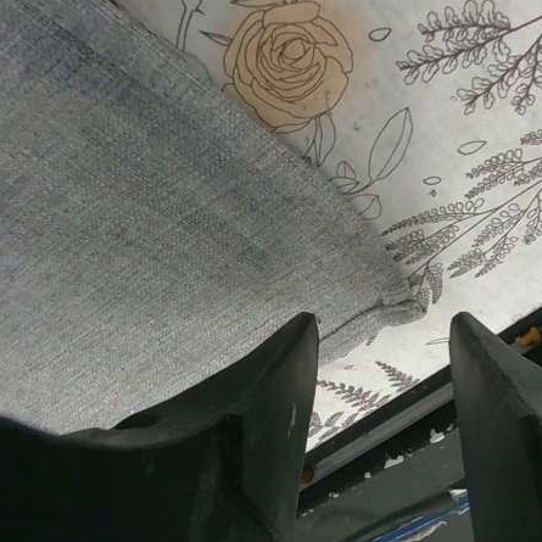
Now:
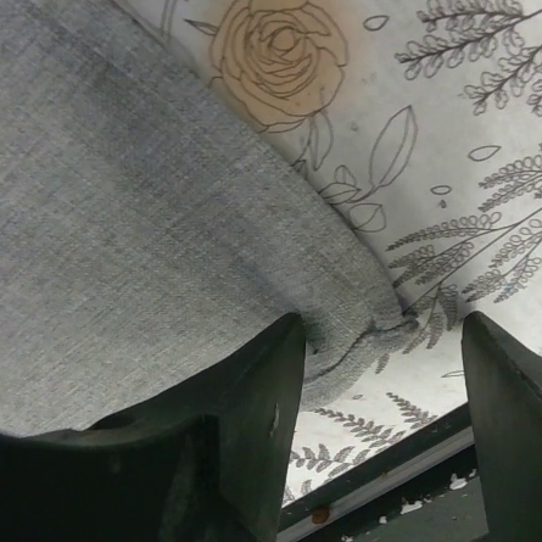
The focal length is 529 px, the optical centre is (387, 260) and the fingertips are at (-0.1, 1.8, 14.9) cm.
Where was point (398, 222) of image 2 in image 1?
[393, 210]
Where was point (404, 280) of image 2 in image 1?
[396, 261]
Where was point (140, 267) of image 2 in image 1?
[150, 258]
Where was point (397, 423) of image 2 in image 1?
[384, 388]
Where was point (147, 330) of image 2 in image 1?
[154, 316]
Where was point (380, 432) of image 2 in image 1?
[368, 397]
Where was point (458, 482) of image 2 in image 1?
[437, 437]
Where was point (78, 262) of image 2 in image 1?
[87, 256]
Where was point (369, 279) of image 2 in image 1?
[376, 262]
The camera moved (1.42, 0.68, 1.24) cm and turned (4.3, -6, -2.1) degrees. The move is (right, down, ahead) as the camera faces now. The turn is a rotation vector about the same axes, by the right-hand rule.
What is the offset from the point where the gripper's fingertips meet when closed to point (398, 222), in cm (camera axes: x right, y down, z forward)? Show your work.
Match in image 1: (393, 210)
Lens distortion: small
With the camera's turn undone = (393, 210) rotated by (-4.3, 6, 2.1) degrees = (450, 251)
Shift in x = 450 - 398 = 52 px
Pixels from centre = 450 - 387 = 63 px
Depth = (focal length * move right - pixels from centre * move ahead) / shift = (529 * 1.42 - 63 * 1.24) / 52 = (751.18 - 78.12) / 52 = 673.06 / 52 = 12.9 cm
Right of the camera = (x - centre x) * depth / focal length = (398 - 387) * 12.9 / 529 = 0.3 cm
Down from the camera = (y - centre y) * depth / focal length = (222 - 260) * 12.9 / 529 = -0.9 cm
From the fingertips = (right, down, depth) - fingertips = (0.3, -0.9, 12.9) - (-0.1, 1.8, 14.9) = (0.4, -2.7, -2.0) cm
Is that point where the fingertips would close? no
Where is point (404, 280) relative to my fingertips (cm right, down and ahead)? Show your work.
Match in image 1: (396, 261)
Lens distortion: small
With the camera's turn undone = (396, 261) rotated by (-4.3, 6, 2.1) degrees = (451, 302)
Shift in x = 451 - 404 = 47 px
Pixels from centre = 451 - 387 = 64 px
Depth = (focal length * move right - pixels from centre * move ahead) / shift = (529 * 1.42 - 64 * 1.24) / 47 = (751.18 - 79.36) / 47 = 671.82 / 47 = 14.3 cm
Right of the camera = (x - centre x) * depth / focal length = (404 - 387) * 14.3 / 529 = 0.5 cm
Down from the camera = (y - centre y) * depth / focal length = (280 - 260) * 14.3 / 529 = 0.5 cm
From the fingertips = (right, down, depth) - fingertips = (0.5, 0.5, 14.3) - (-0.1, 1.8, 14.9) = (0.6, -1.3, -0.6) cm
Is that point where the fingertips would close? maybe
